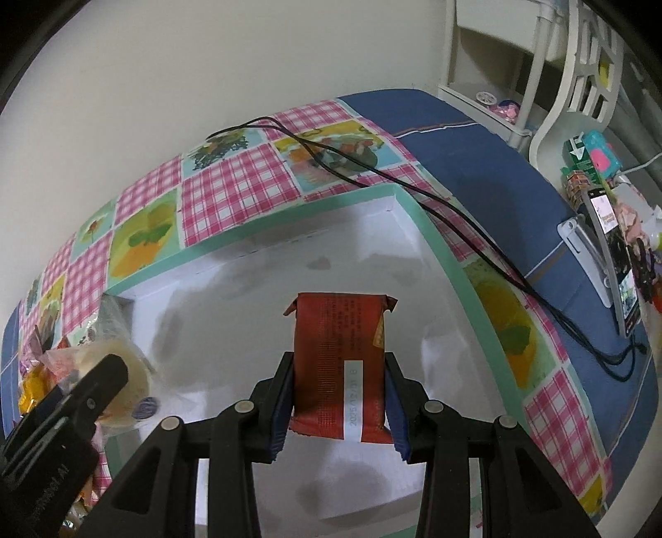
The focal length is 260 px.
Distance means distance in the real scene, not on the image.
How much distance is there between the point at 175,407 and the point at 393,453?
0.152 meters

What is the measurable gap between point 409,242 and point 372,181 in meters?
0.080

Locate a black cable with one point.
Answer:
(411,188)

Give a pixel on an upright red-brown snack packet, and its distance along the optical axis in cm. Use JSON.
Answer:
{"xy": [337, 331], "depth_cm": 10.6}

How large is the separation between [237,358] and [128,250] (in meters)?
0.200

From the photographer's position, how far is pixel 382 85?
0.343m

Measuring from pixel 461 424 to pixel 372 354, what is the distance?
50 millimetres

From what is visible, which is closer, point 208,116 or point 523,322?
point 523,322

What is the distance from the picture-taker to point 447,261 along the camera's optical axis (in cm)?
16.1

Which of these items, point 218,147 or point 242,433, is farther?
point 218,147

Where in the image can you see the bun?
(137, 383)

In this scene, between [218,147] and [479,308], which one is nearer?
[479,308]

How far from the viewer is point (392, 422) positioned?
0.085 m

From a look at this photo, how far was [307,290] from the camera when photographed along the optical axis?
0.597 feet

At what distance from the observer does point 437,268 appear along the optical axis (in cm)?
17.2

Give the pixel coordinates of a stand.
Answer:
(585, 254)

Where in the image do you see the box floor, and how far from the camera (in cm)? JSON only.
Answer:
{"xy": [232, 314], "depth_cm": 17.8}

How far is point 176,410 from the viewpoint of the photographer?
0.470 ft

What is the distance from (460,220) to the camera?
20.0 centimetres

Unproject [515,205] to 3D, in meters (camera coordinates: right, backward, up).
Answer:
(0.194, -0.212, 0.093)

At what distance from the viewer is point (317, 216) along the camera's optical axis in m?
0.193

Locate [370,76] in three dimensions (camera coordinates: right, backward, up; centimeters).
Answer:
(6.1, -32.2, 37.3)
